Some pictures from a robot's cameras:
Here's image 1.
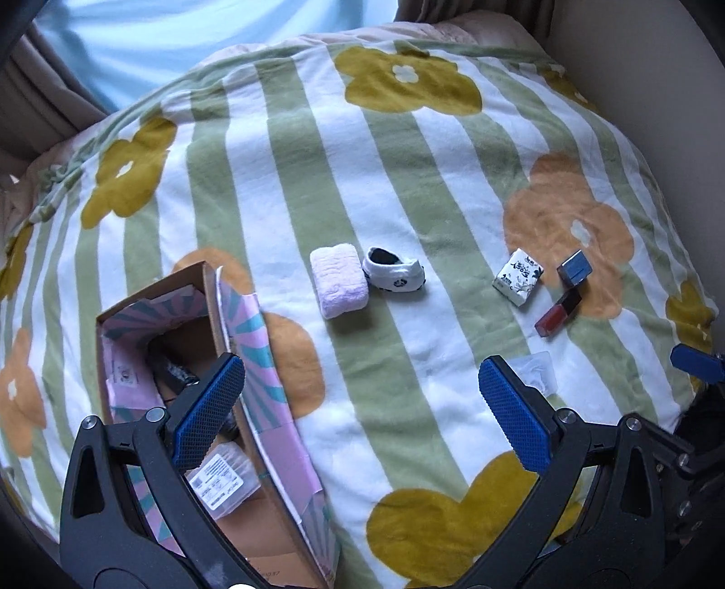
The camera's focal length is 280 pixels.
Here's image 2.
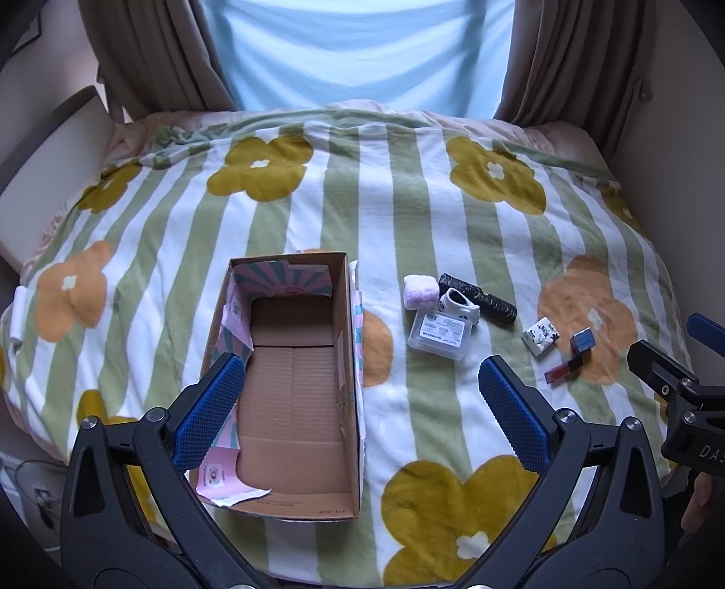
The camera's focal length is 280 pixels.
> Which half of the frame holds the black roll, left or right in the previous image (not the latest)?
Left
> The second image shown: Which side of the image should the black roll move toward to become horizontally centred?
Left
